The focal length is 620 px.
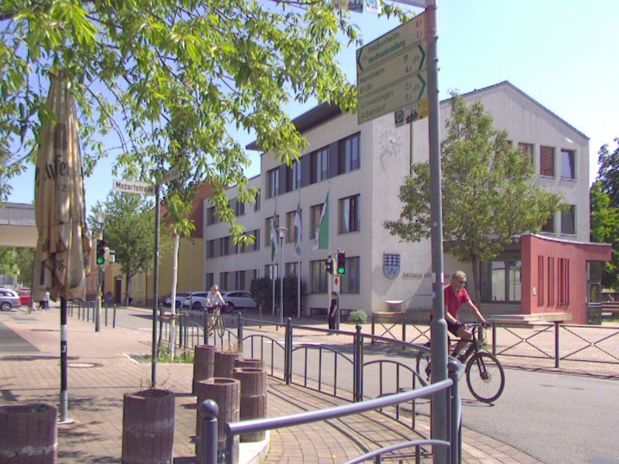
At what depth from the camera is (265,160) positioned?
147ft

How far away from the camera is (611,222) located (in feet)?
144

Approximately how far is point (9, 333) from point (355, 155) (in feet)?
92.4

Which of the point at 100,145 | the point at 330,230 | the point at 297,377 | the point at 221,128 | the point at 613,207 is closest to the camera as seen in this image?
the point at 221,128

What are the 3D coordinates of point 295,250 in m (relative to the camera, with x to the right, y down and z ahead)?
(-0.87, 0.99, 34.36)

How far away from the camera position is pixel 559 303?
34281 millimetres

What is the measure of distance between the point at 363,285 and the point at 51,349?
2201cm

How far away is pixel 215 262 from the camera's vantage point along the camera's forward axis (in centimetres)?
6070

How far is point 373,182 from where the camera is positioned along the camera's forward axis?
3272 cm

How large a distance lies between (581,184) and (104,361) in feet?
117

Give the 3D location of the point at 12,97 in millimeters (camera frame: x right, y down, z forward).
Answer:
(-1719, -749, 3506)

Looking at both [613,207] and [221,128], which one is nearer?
[221,128]

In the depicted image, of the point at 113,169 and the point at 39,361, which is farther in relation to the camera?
the point at 39,361

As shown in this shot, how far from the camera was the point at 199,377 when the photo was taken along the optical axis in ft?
25.3

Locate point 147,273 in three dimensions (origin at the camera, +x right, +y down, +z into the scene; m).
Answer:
(-15.34, 3.75, 57.16)

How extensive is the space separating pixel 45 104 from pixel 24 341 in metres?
12.1

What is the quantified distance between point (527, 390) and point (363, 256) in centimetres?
2295

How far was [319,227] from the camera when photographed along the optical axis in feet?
104

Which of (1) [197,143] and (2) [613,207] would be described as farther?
(2) [613,207]

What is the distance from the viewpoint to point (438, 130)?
450 cm

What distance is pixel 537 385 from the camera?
10979 mm

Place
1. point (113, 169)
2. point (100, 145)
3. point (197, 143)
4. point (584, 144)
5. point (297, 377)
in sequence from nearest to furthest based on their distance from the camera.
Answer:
1. point (197, 143)
2. point (100, 145)
3. point (113, 169)
4. point (297, 377)
5. point (584, 144)

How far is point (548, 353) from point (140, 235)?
44.0m
